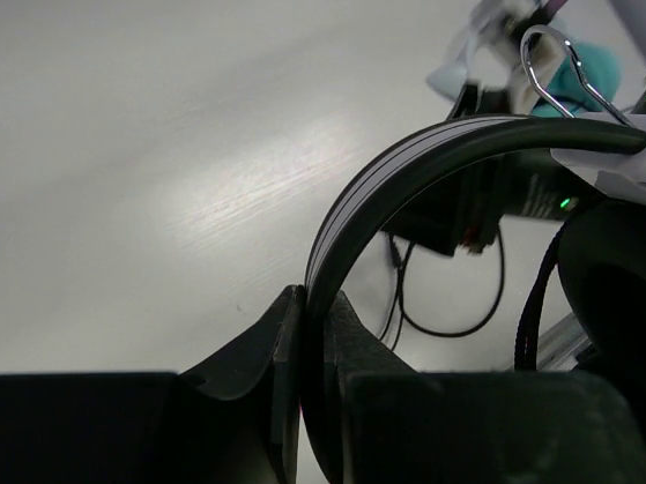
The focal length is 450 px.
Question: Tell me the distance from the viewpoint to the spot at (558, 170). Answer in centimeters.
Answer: 27 cm

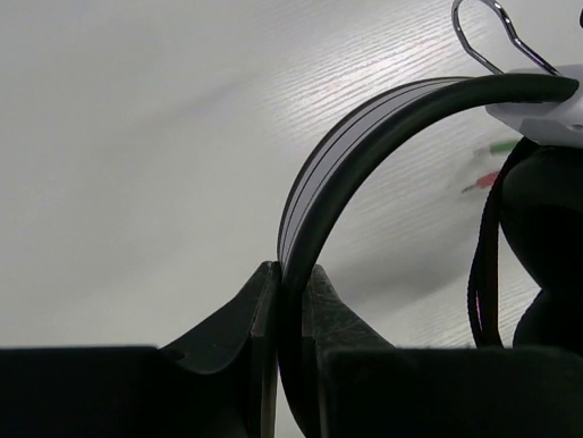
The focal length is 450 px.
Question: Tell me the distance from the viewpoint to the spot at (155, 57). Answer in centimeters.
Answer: 35 cm

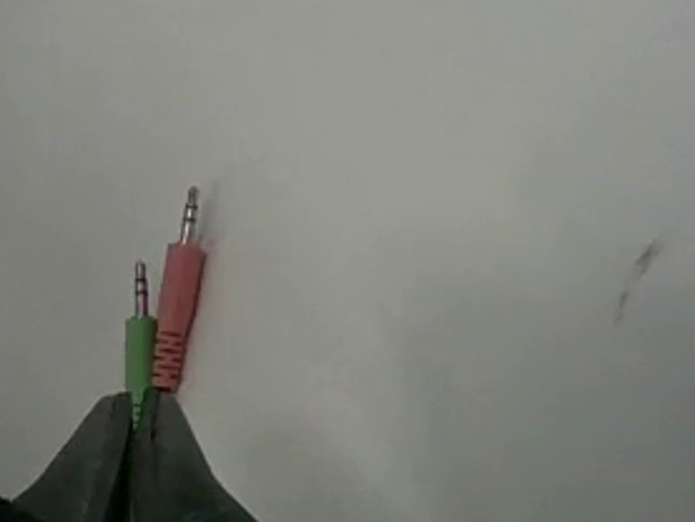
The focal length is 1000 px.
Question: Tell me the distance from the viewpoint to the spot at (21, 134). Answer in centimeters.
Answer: 33 cm

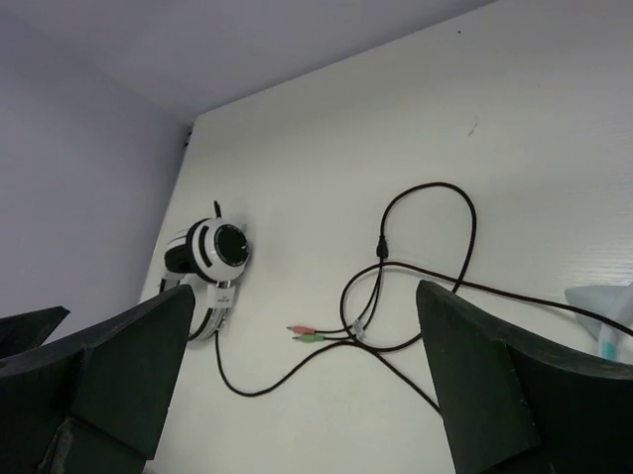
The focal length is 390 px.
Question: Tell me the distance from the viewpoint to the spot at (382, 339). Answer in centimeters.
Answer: 44 cm

